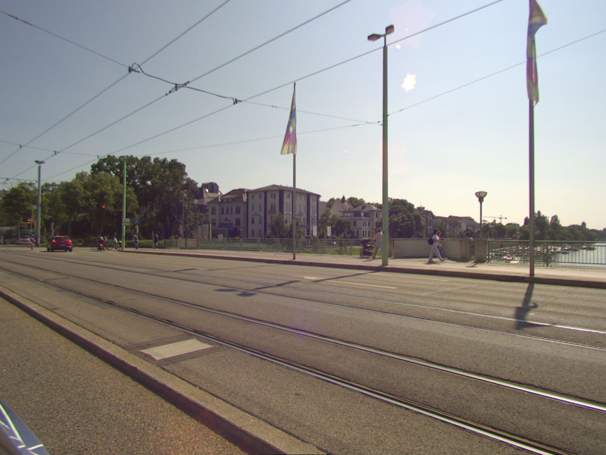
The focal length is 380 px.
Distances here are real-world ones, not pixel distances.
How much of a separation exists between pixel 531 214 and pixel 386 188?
607 cm

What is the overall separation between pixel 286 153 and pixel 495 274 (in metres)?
12.3

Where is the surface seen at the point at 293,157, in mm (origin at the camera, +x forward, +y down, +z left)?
(21607, -3858, 528)

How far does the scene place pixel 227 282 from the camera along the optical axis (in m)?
11.4

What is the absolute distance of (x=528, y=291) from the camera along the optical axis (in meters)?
10.7

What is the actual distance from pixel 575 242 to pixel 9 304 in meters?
19.8

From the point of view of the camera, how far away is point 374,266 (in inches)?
697

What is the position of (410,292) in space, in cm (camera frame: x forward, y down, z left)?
(1007, 168, -288)

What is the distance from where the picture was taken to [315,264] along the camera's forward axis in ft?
64.3

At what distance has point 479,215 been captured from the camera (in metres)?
18.8

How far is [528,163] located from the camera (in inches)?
527

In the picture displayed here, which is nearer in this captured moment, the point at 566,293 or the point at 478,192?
the point at 566,293

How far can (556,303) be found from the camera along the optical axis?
27.9 ft

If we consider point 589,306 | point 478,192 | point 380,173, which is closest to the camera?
point 589,306

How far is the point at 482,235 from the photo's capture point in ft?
62.2

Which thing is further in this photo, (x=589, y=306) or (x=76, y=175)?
(x=76, y=175)

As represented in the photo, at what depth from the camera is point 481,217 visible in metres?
18.8

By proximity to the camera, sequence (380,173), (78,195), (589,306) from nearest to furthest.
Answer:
(589,306), (380,173), (78,195)

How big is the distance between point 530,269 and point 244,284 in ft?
38.8

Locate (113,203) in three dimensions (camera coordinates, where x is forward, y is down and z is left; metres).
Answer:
(67.27, -4.06, 33.61)

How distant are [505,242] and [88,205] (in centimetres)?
6696

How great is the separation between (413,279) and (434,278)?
1.13 meters
